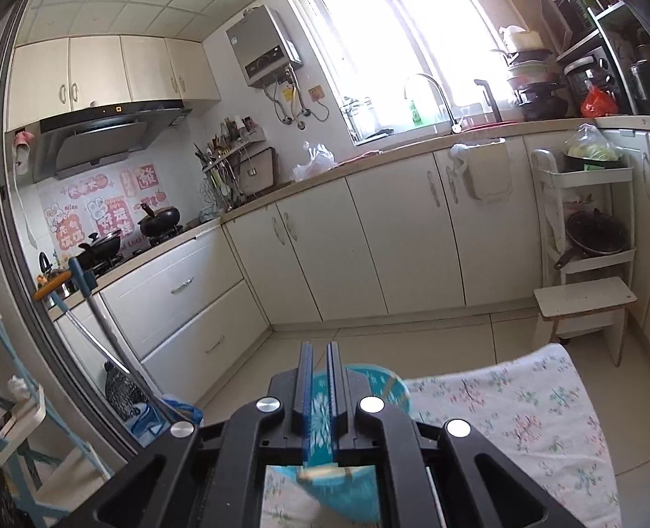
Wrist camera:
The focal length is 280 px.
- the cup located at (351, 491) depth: 15.7 cm
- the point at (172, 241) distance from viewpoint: 116.3 cm
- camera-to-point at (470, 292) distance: 108.0 cm
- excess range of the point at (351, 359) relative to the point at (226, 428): 113.4 cm
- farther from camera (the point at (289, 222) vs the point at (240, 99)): the point at (240, 99)
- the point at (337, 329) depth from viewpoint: 148.2 cm
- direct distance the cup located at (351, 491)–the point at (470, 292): 111.0 cm
